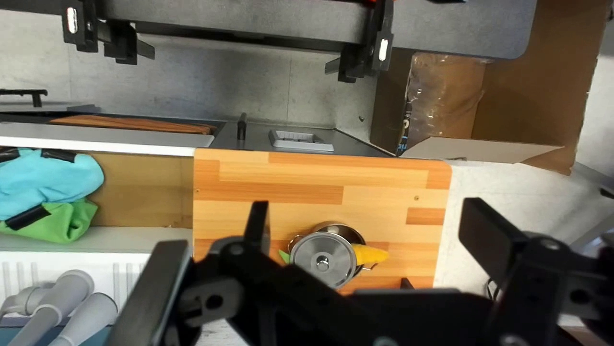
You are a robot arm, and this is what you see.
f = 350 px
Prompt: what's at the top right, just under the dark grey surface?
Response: An open cardboard box with some clear plastic inside.

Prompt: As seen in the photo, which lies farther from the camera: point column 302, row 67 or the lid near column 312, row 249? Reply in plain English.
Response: Comparing the lid near column 312, row 249 and point column 302, row 67, the more distant object is point column 302, row 67.

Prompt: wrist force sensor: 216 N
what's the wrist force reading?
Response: 216 N

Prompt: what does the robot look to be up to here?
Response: It seems to be working with the lidded pot on the wooden counter, but the exact step isn't clear.

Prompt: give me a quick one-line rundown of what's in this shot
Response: A top-down wrist camera view of a wooden countertop holding a metal pot with its lid, with blue and green cloths on the left, an open cardboard box at the upper right and dark gripper fingers in front.

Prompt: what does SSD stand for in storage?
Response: Solid-state drive

